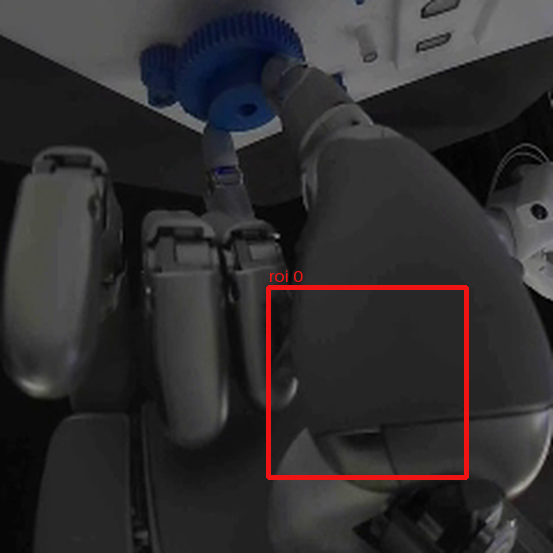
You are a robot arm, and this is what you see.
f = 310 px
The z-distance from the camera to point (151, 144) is 22.9 centimetres.
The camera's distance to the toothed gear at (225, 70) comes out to 12.2 centimetres.
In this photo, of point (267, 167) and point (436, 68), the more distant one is point (267, 167).
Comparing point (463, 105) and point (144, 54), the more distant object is point (463, 105).
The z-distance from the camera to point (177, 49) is 12.7 centimetres.
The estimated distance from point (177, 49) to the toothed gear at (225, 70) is 3.0 centimetres.
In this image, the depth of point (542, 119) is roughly 93.9 centimetres.
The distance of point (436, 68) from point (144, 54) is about 21.6 centimetres.
